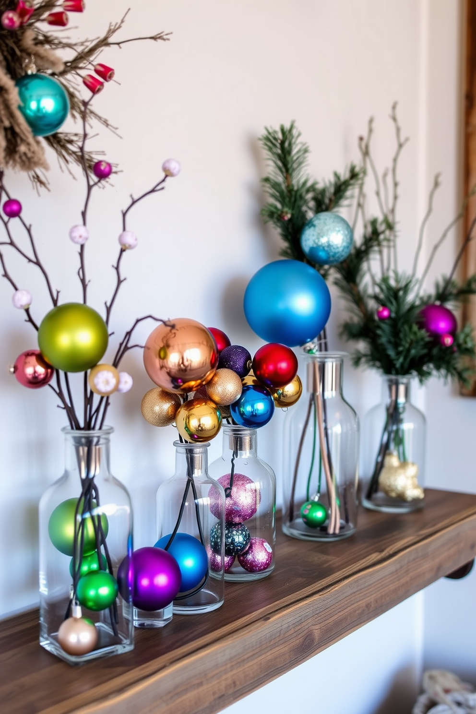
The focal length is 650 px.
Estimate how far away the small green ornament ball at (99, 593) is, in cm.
62.9
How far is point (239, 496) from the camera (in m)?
0.830
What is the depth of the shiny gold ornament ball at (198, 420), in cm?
72.4
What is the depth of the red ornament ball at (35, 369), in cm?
63.5
